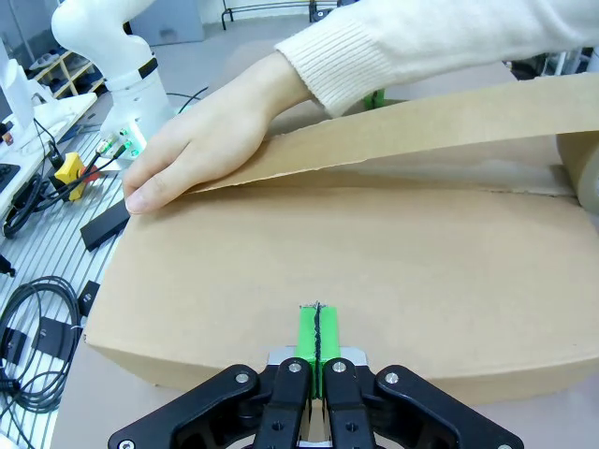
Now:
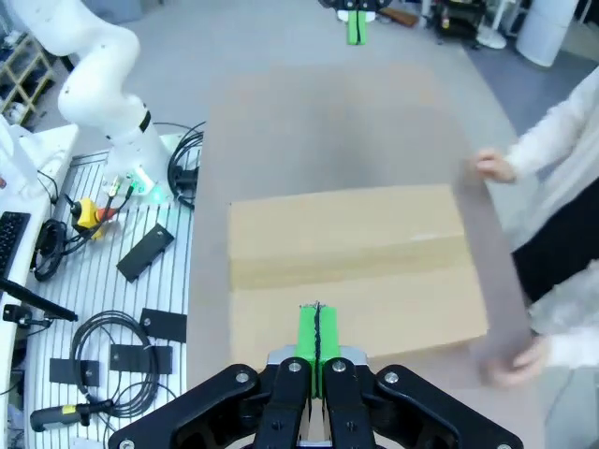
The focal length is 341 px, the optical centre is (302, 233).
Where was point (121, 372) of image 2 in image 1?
[42, 353]
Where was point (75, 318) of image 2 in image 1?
[10, 271]
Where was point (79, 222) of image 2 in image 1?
[56, 173]
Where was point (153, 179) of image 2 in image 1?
[149, 140]
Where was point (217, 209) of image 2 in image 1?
hidden
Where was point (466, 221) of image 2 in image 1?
hidden
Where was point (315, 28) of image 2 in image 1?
hidden
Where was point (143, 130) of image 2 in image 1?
[143, 76]
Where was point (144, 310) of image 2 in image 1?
[89, 283]
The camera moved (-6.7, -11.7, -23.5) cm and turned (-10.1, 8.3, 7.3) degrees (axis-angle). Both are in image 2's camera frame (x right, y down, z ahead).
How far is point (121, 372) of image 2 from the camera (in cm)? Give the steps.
Same point in image 1: (42, 353)
Lens distortion: too large to triangulate
Estimated depth ~ 61.3 cm
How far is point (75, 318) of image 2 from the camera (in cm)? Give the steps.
Same point in image 1: (10, 271)
Lens distortion: too large to triangulate
Estimated depth ~ 59.5 cm
